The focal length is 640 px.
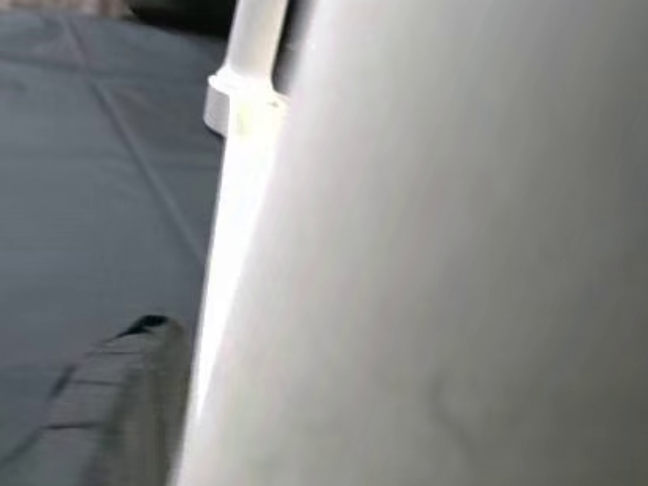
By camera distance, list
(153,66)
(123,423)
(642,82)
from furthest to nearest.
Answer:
1. (153,66)
2. (123,423)
3. (642,82)

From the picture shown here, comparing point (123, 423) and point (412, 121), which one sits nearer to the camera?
point (412, 121)

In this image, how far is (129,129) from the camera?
0.449 meters

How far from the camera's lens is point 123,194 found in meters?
0.362

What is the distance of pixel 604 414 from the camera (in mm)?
54

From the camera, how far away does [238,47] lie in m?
0.454

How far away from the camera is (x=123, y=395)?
0.254 ft

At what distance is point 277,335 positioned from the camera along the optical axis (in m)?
0.063

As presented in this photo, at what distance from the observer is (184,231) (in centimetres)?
34.6

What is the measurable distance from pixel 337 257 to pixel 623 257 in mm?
23

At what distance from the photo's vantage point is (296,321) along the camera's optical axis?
0.201 feet

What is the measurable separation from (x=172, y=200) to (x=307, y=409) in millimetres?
326

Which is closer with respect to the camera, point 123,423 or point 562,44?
point 562,44

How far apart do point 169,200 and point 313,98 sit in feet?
1.070

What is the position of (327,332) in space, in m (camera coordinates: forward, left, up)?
(0.059, 0.000, -0.008)

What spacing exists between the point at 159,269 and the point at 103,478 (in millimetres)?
249

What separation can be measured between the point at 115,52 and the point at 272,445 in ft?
1.974

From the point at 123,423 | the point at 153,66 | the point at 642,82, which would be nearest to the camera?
the point at 642,82

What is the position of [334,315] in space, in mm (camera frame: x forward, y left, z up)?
(59, -1, -7)

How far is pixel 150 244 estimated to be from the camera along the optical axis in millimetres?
324

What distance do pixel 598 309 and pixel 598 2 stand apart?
0.023 meters

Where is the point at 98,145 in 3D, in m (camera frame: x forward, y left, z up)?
(0.409, 0.147, 0.063)

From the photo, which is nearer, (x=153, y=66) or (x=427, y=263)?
(x=427, y=263)
